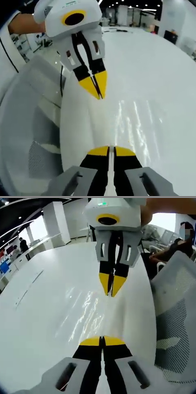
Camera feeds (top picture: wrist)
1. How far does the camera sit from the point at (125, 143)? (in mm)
~169 mm
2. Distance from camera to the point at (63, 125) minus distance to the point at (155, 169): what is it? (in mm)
~99 mm
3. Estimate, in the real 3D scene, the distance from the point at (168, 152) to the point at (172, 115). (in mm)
~114 mm
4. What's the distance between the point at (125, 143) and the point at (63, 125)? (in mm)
~163 mm
